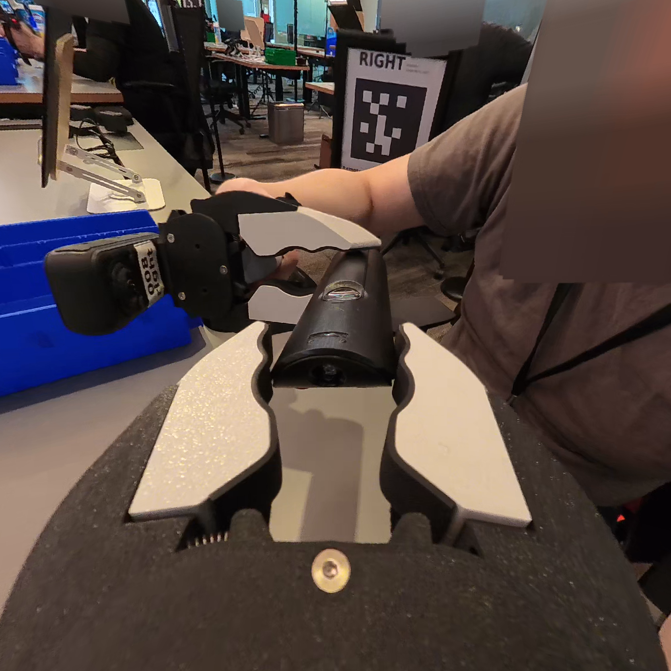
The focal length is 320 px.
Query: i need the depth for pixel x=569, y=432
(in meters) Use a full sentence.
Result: From the lens, pixel x=569, y=432 is about 0.355 m away.
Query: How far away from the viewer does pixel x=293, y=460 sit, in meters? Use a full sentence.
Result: Seen from the camera, pixel x=293, y=460 lies at a depth of 0.314 m.
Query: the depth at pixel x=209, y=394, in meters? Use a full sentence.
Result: Pixel x=209, y=394 appears at a camera distance of 0.087 m.
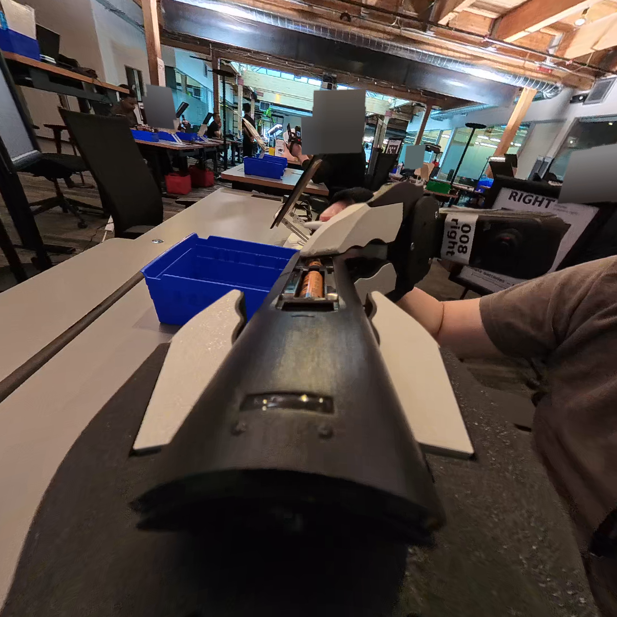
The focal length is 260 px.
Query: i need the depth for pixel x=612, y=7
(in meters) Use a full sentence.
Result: From the lens, pixel x=612, y=7 is about 3.610 m away.
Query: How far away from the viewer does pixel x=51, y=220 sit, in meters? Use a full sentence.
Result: Seen from the camera, pixel x=51, y=220 lies at a depth of 2.504 m.
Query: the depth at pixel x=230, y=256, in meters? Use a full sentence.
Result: Pixel x=230, y=256 appears at a camera distance of 0.585 m.
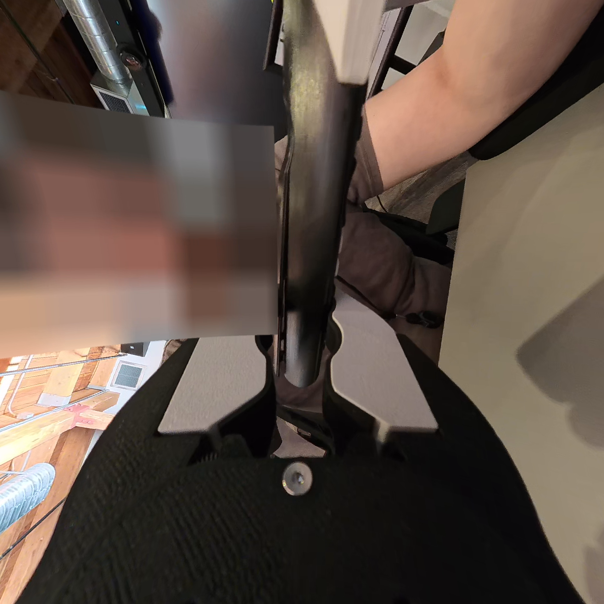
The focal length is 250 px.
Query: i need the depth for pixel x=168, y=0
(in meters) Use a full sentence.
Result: From the lens, pixel x=168, y=0 is about 1.122 m away.
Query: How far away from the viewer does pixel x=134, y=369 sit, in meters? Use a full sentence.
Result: Seen from the camera, pixel x=134, y=369 lies at a depth of 4.821 m.
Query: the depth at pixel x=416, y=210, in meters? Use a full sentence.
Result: Pixel x=416, y=210 appears at a camera distance of 1.832 m.
